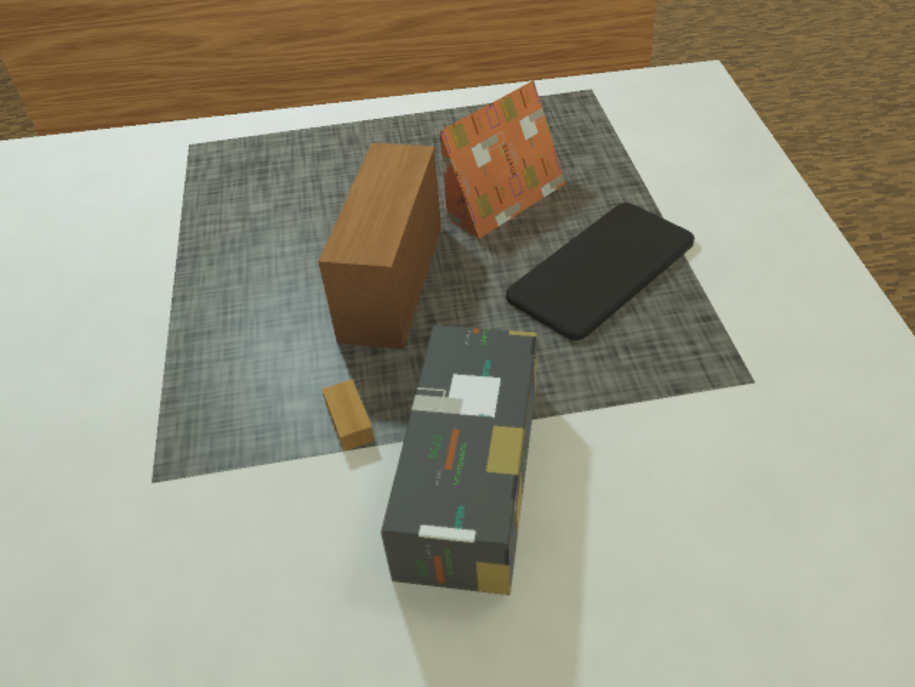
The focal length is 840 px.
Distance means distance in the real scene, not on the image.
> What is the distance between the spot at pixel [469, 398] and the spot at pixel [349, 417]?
About 87 millimeters.
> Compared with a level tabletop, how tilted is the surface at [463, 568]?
About 90°.
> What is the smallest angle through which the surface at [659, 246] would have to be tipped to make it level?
About 0°.
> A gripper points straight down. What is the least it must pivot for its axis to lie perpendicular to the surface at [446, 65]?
About 90°.
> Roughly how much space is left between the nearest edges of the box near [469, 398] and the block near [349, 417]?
About 31 millimeters.
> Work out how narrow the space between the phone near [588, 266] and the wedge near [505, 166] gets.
About 56 millimeters.
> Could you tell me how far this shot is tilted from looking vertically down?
About 44°.
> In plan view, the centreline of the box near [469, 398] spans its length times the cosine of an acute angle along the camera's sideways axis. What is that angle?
About 81°.
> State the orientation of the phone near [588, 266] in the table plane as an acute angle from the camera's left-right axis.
About 45°.
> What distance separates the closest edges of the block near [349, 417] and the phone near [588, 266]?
About 131 millimeters.
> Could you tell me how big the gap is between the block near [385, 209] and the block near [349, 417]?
About 43 millimeters.
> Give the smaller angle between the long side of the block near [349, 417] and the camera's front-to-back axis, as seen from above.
About 18°.
